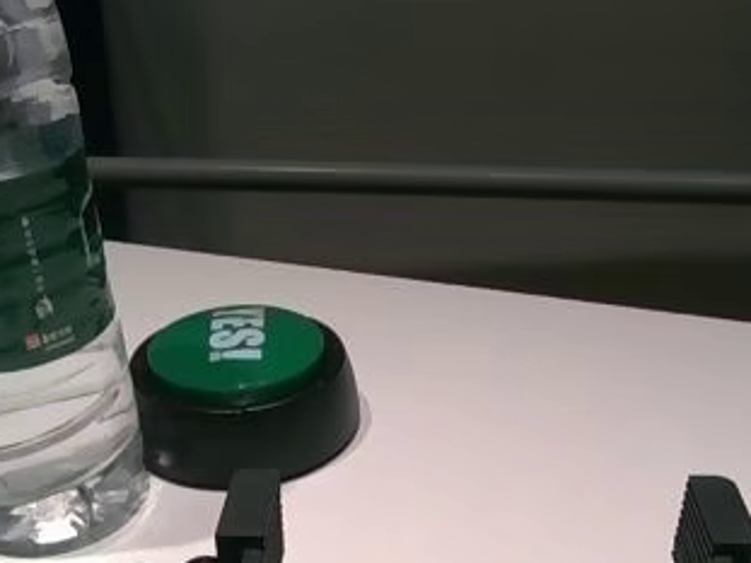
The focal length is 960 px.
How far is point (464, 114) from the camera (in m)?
0.91
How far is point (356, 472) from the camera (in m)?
0.34
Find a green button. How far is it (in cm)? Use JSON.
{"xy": [237, 353], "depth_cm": 34.4}
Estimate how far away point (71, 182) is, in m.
0.26
